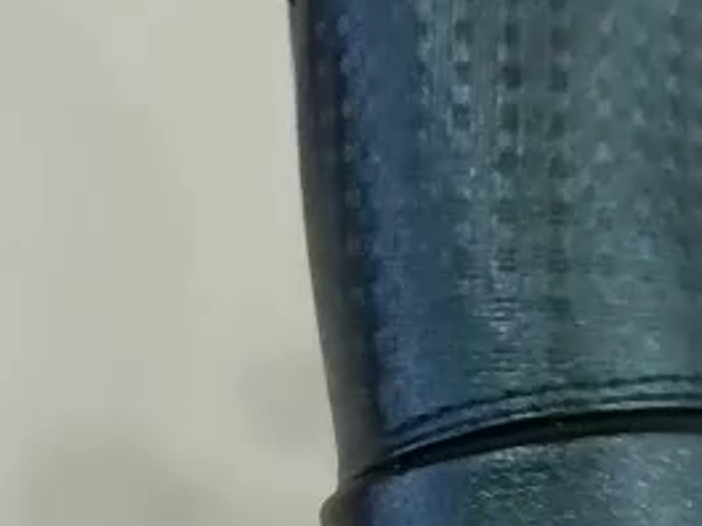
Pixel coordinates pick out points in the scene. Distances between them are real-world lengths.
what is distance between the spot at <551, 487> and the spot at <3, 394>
27.5 cm
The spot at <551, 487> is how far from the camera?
9.5 cm
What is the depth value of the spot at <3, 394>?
32.8 cm
